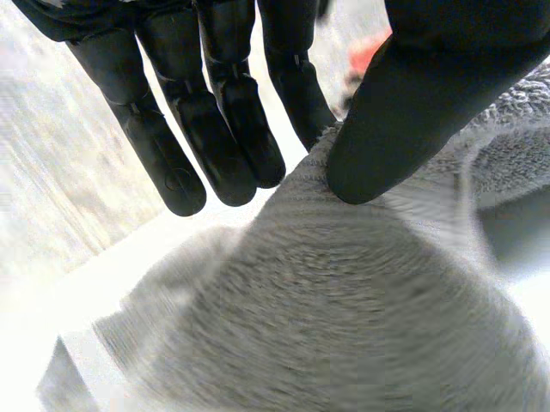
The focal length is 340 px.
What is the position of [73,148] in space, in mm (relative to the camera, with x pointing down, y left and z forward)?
(-107, 359, 594)

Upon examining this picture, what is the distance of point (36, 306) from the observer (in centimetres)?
53.9

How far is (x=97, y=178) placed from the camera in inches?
24.30

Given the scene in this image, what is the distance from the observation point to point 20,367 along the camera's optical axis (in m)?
0.341

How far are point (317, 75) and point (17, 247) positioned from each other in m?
0.792

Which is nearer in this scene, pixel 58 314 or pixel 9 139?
pixel 58 314

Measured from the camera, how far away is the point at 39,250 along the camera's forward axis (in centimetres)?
56.6

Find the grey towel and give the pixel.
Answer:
[344,318]

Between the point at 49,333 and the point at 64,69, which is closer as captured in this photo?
the point at 49,333

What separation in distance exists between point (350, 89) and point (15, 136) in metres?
0.569

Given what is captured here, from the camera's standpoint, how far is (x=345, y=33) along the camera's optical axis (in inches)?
39.08

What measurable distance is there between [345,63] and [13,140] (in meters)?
0.838

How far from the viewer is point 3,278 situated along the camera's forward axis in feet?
1.770

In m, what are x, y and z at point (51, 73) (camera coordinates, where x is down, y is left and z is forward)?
(-0.233, 0.385, 0.573)

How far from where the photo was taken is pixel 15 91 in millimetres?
545

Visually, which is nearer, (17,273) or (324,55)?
(17,273)

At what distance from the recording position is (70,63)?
59.0 centimetres
